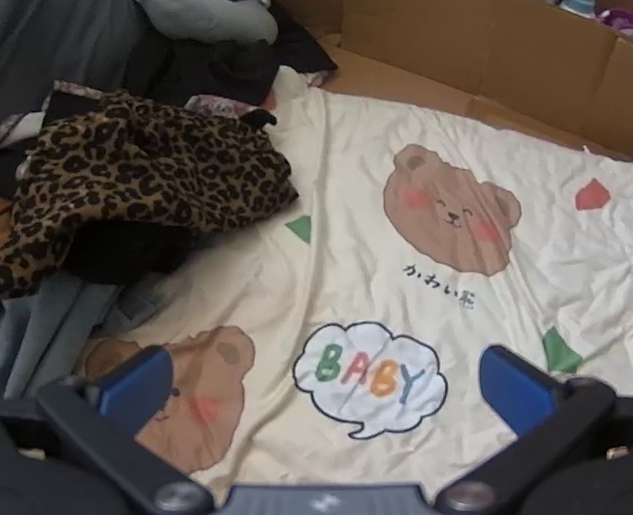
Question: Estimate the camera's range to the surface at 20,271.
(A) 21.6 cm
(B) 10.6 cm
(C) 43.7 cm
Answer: C

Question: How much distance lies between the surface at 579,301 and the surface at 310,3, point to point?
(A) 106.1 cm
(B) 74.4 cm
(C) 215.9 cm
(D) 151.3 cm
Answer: B

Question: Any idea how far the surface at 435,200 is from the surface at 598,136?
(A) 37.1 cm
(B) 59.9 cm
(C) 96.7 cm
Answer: A

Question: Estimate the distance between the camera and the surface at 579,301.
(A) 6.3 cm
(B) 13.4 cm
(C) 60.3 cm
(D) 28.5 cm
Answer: C

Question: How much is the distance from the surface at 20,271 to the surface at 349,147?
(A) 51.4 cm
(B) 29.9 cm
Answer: A

